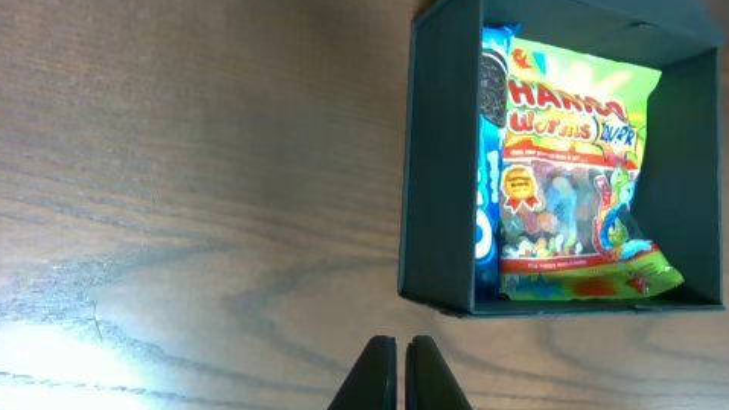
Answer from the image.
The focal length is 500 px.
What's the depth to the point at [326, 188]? Its depth is about 303 millimeters.
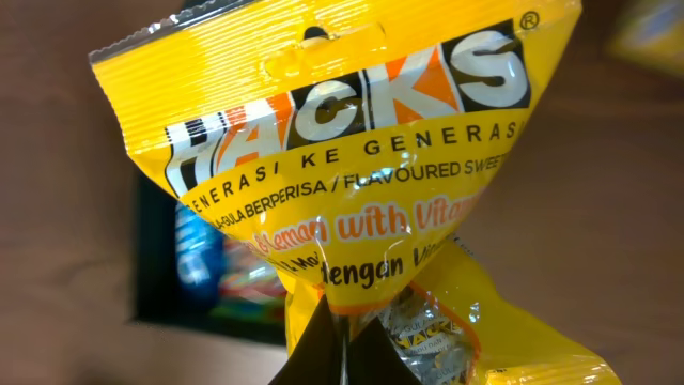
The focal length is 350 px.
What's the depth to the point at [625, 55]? Its depth is about 270 millimeters.
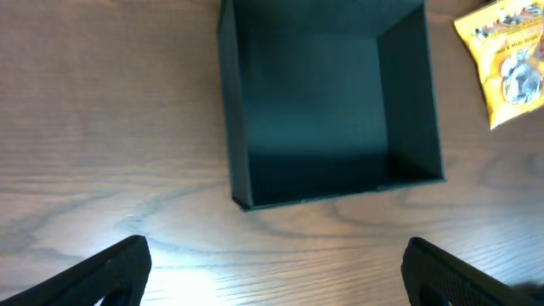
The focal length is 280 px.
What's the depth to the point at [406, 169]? Its depth is about 318 millimeters.
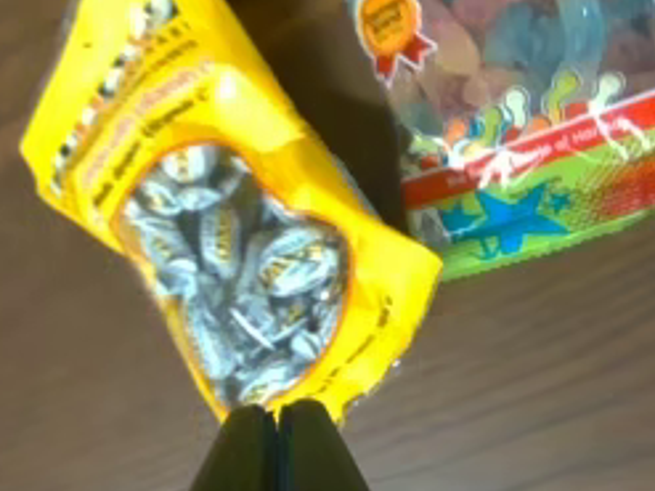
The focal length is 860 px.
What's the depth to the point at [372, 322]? Its depth is about 247 millimeters.
